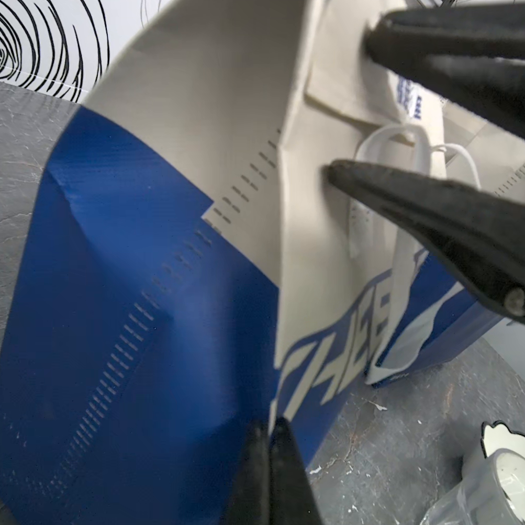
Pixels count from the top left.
to reach the bag located at <205, 310> do the jaws go right?
A. No
B. Yes
Answer:
A
image from the wrist: is it up or down to get on the bag located at <205, 310>
A. down
B. up
Answer:
B
